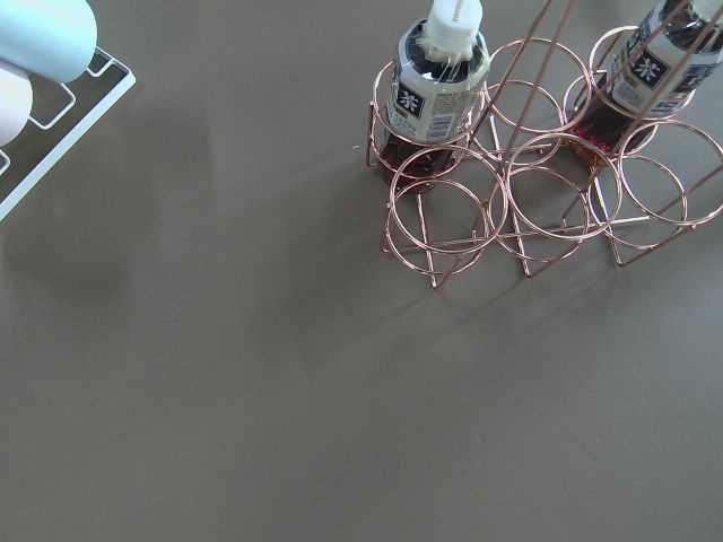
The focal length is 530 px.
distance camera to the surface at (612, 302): 0.484 m
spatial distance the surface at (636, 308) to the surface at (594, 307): 0.039 m
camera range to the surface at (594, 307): 0.482 m
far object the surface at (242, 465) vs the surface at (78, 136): The surface at (78, 136)
